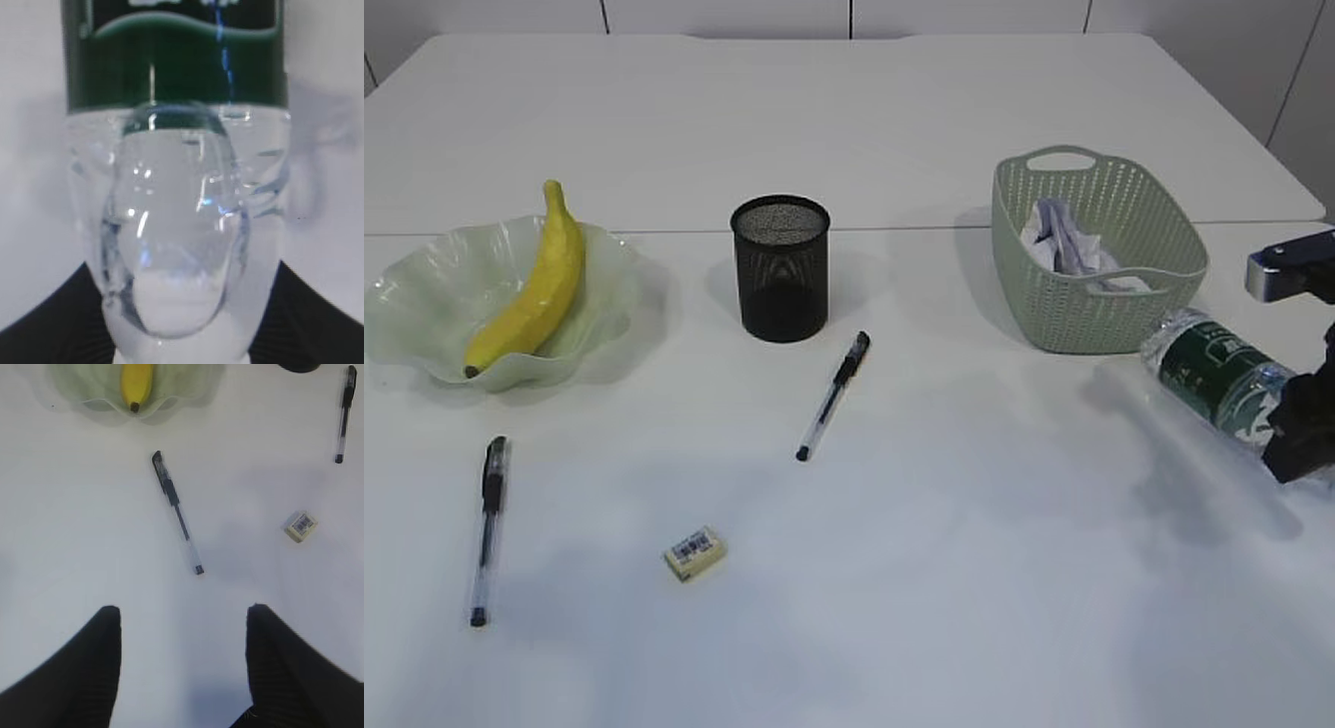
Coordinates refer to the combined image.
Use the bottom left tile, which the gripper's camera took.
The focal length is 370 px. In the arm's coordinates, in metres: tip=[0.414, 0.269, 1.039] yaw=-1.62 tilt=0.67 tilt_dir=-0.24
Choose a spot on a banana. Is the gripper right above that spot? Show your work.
Banana: pixel (136, 382)
Going straight down, the gripper lands at: (140, 640)
Gap right in the image ≈ -0.018 m
Gap up in the image ≈ 0.273 m
Image right, in the arm's axes = (cos(yaw), sin(yaw)) = (cos(-1.62), sin(-1.62)) = (-0.049, -0.999)
Image up, in the arm's axes = (-sin(yaw), cos(yaw)) = (0.999, -0.049)
Move = gap right × image right + gap up × image up = -0.018 × (-0.049, -0.999) + 0.273 × (0.999, -0.049) = (0.274, 0.005) m
Target = tip + move = (0.414, 0.269) + (0.274, 0.005) = (0.688, 0.274) m
Length of the move = √(0.274² + 0.005²) = 0.274 m
Lined up (within 0.02 m)? 0.274 ≥ 0.02, so no
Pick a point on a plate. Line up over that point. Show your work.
Plate: pixel (185, 395)
Going straight down, the gripper lands at: (140, 640)
Gap right in the image ≈ 0.044 m
Gap up in the image ≈ 0.294 m
Image right, in the arm's axes = (cos(yaw), sin(yaw)) = (cos(-1.62), sin(-1.62)) = (-0.049, -0.999)
Image up, in the arm's axes = (-sin(yaw), cos(yaw)) = (0.999, -0.049)
Move = gap right × image right + gap up × image up = 0.044 × (-0.049, -0.999) + 0.294 × (0.999, -0.049) = (0.292, -0.058) m
Target = tip + move = (0.414, 0.269) + (0.292, -0.058) = (0.706, 0.211) m
Length of the move = √(0.292² + (-0.058)²) = 0.298 m
Lined up to begin with (within 0.02 m)? 0.298 ≥ 0.02, so no
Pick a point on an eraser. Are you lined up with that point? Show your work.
Eraser: pixel (300, 525)
Going straight down, the gripper lands at: (140, 640)
Gap right in the image ≈ 0.175 m
Gap up in the image ≈ 0.129 m
Image right, in the arm's axes = (cos(yaw), sin(yaw)) = (cos(-1.62), sin(-1.62)) = (-0.049, -0.999)
Image up, in the arm's axes = (-sin(yaw), cos(yaw)) = (0.999, -0.049)
Move = gap right × image right + gap up × image up = 0.175 × (-0.049, -0.999) + 0.129 × (0.999, -0.049) = (0.120, -0.181) m
Target = tip + move = (0.414, 0.269) + (0.120, -0.181) = (0.534, 0.088) m
Length of the move = √(0.120² + (-0.181)²) = 0.217 m
Lined up (within 0.02 m)? 0.217 ≥ 0.02, so no
